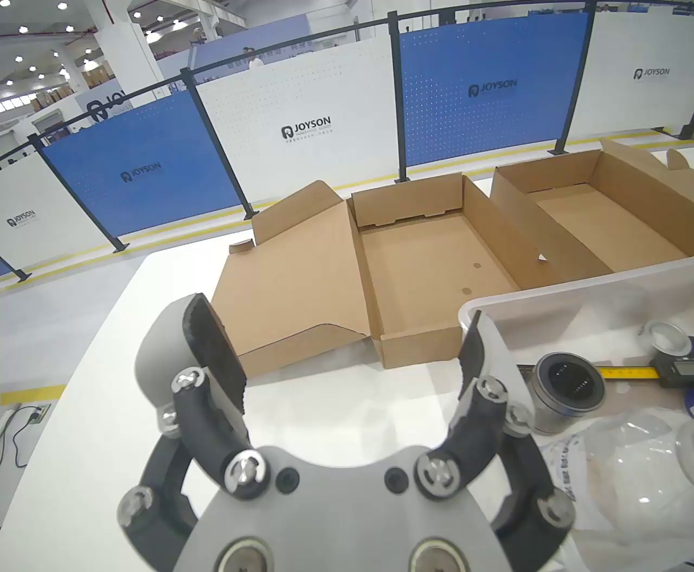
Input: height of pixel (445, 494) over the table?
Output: 22.0 cm
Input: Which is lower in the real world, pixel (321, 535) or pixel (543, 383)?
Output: Pixel (543, 383)
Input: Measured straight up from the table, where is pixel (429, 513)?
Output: 22.0 cm
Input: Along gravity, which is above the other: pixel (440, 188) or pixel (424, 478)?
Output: Pixel (424, 478)
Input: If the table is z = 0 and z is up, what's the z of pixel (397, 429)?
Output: 0.0 cm
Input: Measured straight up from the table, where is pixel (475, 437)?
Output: 20.7 cm
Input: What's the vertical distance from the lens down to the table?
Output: 29.2 cm
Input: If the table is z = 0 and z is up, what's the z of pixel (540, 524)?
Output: 20.5 cm
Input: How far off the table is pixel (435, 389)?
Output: 0.0 cm
